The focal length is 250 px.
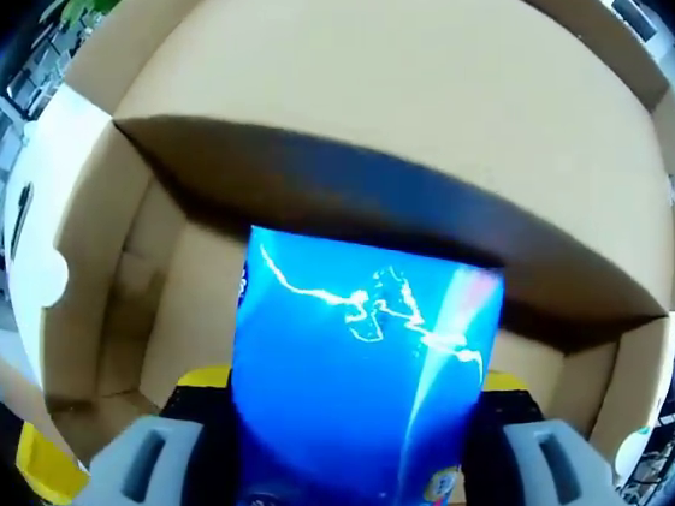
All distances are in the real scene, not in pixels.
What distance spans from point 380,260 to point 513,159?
1.86 inches

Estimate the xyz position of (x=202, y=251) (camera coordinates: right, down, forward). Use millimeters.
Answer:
(-82, -1, 138)

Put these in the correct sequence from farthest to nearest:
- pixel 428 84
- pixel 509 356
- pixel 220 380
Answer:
pixel 509 356
pixel 220 380
pixel 428 84

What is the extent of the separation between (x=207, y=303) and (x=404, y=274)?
11.7cm

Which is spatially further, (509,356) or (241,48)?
(509,356)

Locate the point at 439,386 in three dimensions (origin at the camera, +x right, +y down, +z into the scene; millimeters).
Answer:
(31, 41, 66)

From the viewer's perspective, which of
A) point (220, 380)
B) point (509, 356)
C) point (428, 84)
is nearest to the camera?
point (428, 84)

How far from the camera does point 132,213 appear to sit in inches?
3.43

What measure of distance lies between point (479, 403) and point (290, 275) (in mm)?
79

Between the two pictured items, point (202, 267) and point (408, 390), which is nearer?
point (408, 390)

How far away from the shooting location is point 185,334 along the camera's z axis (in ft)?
0.418

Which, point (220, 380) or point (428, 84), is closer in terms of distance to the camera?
point (428, 84)

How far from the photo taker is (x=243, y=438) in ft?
0.210

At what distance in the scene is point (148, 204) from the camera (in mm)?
97

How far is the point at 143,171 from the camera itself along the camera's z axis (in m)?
0.085

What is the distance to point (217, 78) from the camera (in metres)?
0.063

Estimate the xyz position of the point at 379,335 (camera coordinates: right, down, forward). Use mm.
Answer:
(11, 22, 64)

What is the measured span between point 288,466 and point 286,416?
2.2 cm

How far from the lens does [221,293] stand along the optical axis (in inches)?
5.23

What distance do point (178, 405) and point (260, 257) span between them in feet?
0.199

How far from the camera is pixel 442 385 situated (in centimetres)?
6.6

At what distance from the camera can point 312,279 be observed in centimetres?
6.9

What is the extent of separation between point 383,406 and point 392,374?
0.037 feet
